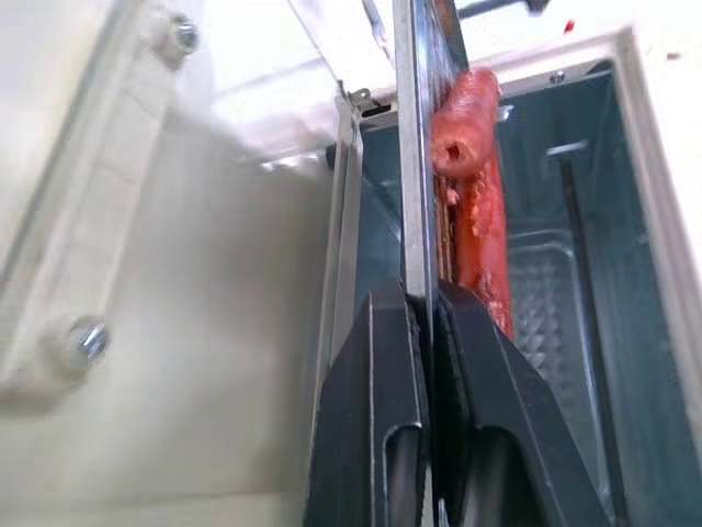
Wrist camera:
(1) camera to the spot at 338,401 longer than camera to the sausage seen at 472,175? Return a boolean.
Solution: false
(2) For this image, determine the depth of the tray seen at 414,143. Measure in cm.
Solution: 9.7 centimetres
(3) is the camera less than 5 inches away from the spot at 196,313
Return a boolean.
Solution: false
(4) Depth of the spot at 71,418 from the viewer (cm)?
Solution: 13.8 centimetres
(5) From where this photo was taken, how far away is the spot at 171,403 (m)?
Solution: 0.177 metres
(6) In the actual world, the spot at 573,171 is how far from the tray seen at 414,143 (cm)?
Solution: 23.7 centimetres
